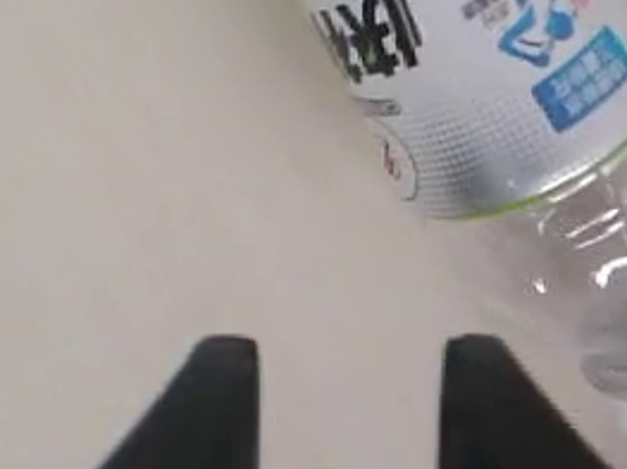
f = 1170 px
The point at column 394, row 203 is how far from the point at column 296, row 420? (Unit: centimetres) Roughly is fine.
about 6 centimetres
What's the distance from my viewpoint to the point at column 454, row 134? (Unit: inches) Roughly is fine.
about 9 inches
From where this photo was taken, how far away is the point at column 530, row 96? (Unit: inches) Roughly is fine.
about 9 inches
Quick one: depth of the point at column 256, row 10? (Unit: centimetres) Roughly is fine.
about 28 centimetres
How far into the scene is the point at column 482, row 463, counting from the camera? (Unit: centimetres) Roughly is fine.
about 10 centimetres
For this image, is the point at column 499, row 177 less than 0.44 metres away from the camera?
yes
